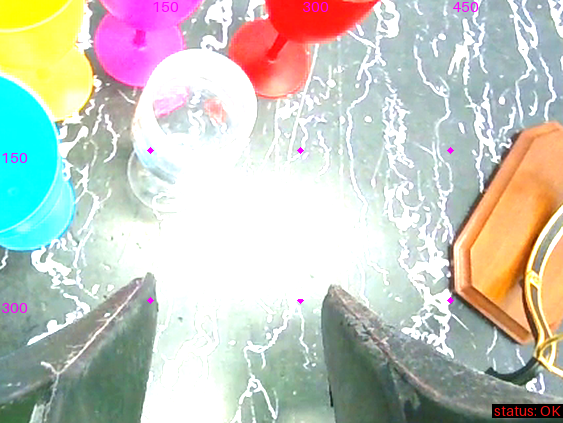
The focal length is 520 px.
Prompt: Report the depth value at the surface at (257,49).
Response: 473 millimeters

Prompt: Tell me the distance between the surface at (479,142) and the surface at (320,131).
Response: 170 millimeters

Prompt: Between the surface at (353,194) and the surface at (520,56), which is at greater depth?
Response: the surface at (520,56)

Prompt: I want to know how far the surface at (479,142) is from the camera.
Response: 537 millimeters

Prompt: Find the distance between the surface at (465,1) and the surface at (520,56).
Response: 81 millimeters

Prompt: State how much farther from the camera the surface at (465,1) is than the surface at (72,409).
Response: 480 millimeters

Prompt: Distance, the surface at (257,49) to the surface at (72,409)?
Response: 435 millimeters

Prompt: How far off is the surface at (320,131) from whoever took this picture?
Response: 485 millimeters

